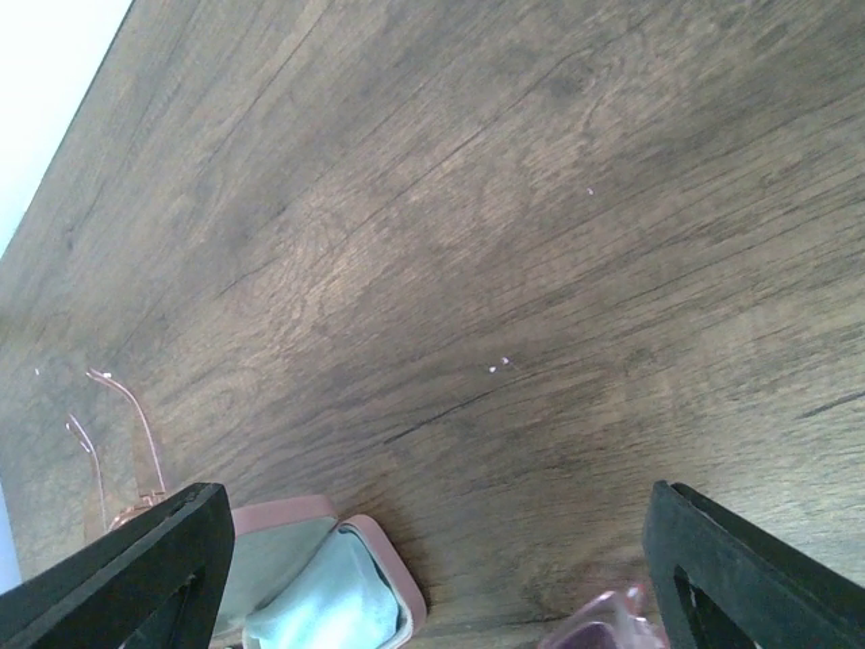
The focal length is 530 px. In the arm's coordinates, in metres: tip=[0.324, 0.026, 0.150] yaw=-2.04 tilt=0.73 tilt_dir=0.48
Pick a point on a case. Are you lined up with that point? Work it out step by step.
Case: pixel (280, 534)
Where the gripper would land if lowered vertically: (645, 401)
Offset right in the picture ≈ -0.163 m
Offset up in the picture ≈ -0.079 m
Picture right, in the arm's axes = (cos(yaw), sin(yaw)) = (cos(-2.04), sin(-2.04)) = (-0.452, -0.892)
Picture up, in the arm's axes = (-sin(yaw), cos(yaw)) = (0.892, -0.452)
Move = offset right · picture right + offset up · picture up = -0.163 · (-0.452, -0.892) + (-0.079) · (0.892, -0.452) = (0.003, 0.181) m
New position = tip + move = (0.324, 0.026) + (0.003, 0.181) = (0.327, 0.207) m
Distance to move = √(0.003² + 0.181²) = 0.181 m
Lined up (within 0.02 m)? 0.181 ≥ 0.02, so no
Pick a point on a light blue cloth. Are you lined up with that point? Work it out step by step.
Light blue cloth: pixel (341, 605)
Where the gripper would land if lowered vertically: (645, 401)
Offset right in the picture ≈ -0.154 m
Offset up in the picture ≈ -0.129 m
Picture right, in the arm's axes = (cos(yaw), sin(yaw)) = (cos(-2.04), sin(-2.04)) = (-0.452, -0.892)
Picture up, in the arm's axes = (-sin(yaw), cos(yaw)) = (0.892, -0.452)
Move = offset right · picture right + offset up · picture up = -0.154 · (-0.452, -0.892) + (-0.129) · (0.892, -0.452) = (-0.045, 0.196) m
New position = tip + move = (0.324, 0.026) + (-0.045, 0.196) = (0.279, 0.222) m
Distance to move = √((-0.045)² + 0.196²) = 0.201 m
Lined up (within 0.02 m)? 0.201 ≥ 0.02, so no
